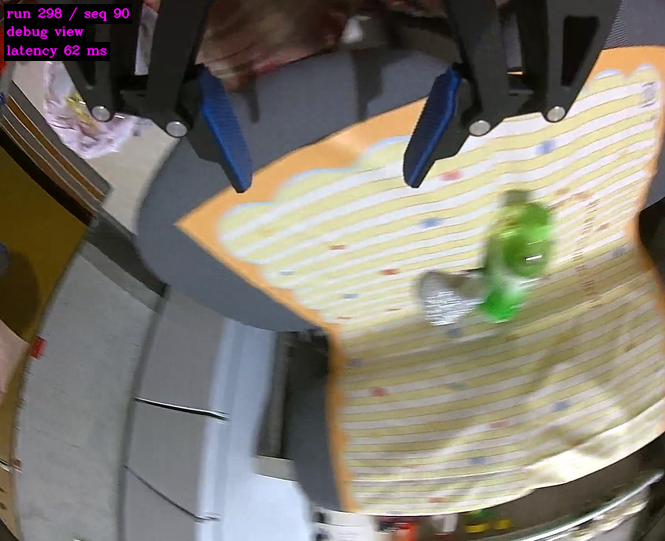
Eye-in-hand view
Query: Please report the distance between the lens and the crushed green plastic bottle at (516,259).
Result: I'd estimate 23.6 cm.
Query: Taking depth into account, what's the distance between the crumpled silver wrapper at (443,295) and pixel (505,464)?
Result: Best guess: 26.5 cm.
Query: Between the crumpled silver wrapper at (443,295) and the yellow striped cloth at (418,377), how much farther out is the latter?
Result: The yellow striped cloth at (418,377) sits 6.2 cm further back.
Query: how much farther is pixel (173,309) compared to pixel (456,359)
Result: 54.3 cm more distance.
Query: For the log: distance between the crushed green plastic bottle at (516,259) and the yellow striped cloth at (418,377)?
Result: The distance is about 23.1 cm.
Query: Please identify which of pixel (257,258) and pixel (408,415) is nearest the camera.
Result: Pixel (257,258), it seems.
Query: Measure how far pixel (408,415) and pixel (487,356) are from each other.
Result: It comes to 14.1 cm.
